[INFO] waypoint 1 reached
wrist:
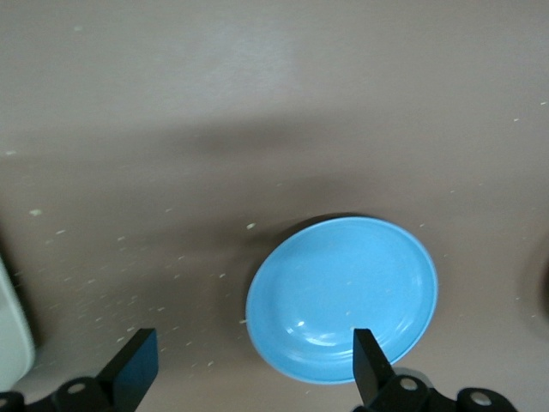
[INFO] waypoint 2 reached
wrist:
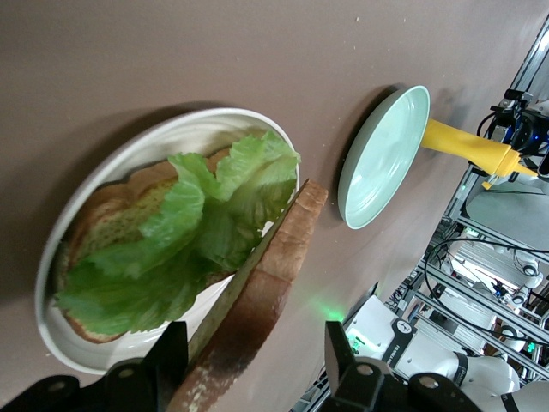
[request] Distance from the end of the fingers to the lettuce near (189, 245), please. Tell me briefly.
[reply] About 73 mm from the lettuce near (189, 245).
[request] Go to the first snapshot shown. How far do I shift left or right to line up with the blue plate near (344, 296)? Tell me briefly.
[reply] For the blue plate near (344, 296): 82 mm to the right.
